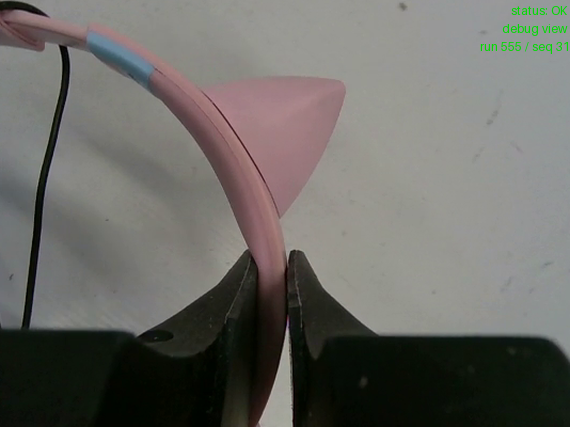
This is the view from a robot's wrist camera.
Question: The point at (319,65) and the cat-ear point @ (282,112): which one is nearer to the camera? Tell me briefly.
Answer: It's the cat-ear point @ (282,112).

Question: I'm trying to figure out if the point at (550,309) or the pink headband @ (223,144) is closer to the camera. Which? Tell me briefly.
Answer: It looks like the pink headband @ (223,144) is nearer.

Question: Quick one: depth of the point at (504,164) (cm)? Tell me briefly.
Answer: 31.7 cm or so.

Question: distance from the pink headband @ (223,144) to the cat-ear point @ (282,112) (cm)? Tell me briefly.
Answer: Estimated: 2.4 cm.

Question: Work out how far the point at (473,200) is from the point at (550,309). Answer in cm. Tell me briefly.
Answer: I get 10.7 cm.

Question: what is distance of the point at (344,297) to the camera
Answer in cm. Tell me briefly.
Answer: The depth is 27.8 cm.

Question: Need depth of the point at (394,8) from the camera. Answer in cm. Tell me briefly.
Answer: It's about 30.4 cm away.

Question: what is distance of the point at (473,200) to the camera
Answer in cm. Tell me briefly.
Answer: It's about 30.8 cm away.

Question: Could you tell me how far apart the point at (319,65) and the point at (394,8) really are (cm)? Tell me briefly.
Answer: About 7.7 cm, straight-line.

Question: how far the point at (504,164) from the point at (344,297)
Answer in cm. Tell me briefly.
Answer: About 16.4 cm apart.

